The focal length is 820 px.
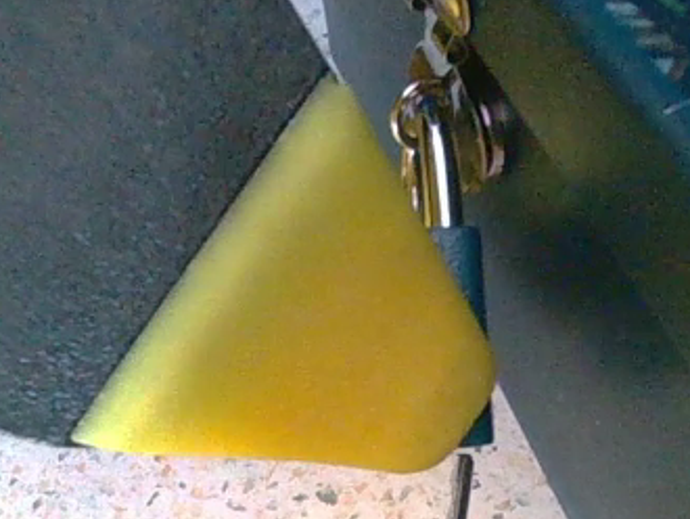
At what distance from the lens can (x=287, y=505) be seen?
154mm

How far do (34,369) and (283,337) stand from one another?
1.9 centimetres

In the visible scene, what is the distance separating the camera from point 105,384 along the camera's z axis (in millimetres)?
66

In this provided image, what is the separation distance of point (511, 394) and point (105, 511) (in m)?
0.09

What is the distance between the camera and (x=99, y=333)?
0.213 ft

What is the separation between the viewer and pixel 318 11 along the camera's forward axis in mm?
238

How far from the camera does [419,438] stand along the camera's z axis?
83 mm

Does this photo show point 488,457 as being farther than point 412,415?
Yes

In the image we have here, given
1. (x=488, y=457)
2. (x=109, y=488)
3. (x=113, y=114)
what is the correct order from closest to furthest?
(x=113, y=114), (x=488, y=457), (x=109, y=488)

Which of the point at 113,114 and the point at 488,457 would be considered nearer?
the point at 113,114

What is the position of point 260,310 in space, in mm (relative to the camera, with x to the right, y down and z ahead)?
(-7, 4, 66)

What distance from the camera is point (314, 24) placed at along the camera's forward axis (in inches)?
9.26

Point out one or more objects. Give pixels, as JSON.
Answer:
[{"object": "small padlock", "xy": [465, 279]}]

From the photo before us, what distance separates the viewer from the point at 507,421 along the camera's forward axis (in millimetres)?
150

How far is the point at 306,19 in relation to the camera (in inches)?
9.33

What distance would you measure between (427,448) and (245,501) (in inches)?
3.24

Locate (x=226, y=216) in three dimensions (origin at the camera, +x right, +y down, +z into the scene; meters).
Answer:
(-0.009, -0.003, 0.065)
